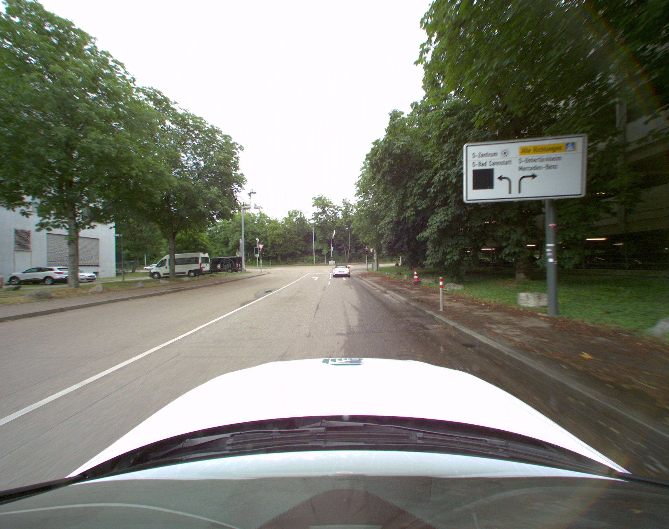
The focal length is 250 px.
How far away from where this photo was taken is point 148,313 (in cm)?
806

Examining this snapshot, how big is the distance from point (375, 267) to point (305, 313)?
26.7 metres

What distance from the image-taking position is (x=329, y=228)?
66834 millimetres

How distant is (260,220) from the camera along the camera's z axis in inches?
2376

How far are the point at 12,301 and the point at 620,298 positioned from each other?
20617 millimetres

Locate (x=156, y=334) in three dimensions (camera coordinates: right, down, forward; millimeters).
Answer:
(-4074, 1558, 5570)

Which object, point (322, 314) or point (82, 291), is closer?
point (322, 314)

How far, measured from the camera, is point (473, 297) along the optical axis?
29.4 feet

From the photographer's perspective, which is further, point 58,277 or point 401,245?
point 58,277

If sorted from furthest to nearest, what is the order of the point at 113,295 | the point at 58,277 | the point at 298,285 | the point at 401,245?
the point at 58,277 → the point at 401,245 → the point at 298,285 → the point at 113,295

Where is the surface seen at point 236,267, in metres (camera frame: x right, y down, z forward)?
(-14.08, 0.62, 34.33)

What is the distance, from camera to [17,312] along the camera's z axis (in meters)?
7.77

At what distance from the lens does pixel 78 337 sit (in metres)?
5.33

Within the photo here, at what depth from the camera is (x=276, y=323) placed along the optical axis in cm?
648

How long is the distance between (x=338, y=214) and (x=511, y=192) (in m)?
54.9

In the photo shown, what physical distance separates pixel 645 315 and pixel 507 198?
3.58 meters

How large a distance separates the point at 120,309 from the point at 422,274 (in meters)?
17.7

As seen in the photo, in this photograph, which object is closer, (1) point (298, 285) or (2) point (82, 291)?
(2) point (82, 291)

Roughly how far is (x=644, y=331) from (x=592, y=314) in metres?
1.32

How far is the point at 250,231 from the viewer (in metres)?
59.9

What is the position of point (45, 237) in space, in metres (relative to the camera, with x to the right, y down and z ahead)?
(-29.89, -2.55, 25.43)

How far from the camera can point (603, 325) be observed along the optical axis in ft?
16.0

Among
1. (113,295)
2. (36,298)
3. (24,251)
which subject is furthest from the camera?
(24,251)
